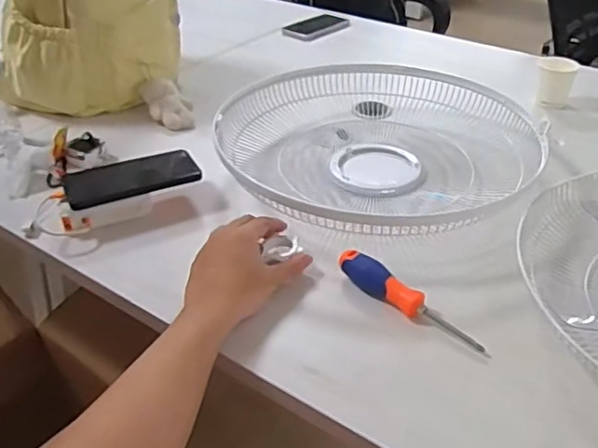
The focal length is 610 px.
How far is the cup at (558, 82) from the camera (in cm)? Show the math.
Opposite edges: (558, 56), (558, 108)
True size parallel to the image plane ≈ 9.1 cm
Size in pixels = 108 − 56 = 52 px
Depth = focal length × true size ÷ size in pixels = 610 × 9.1 ÷ 52 = 106.8 cm
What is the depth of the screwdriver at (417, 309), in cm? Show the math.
Opposite edges: (344, 251), (486, 355)
True size parallel to the image plane ≈ 18.3 cm
Size in pixels = √((486 − 344)² + (355 − 251)²) = 176 px
Depth = focal length × true size ÷ size in pixels = 610 × 18.3 ÷ 176 = 63.4 cm
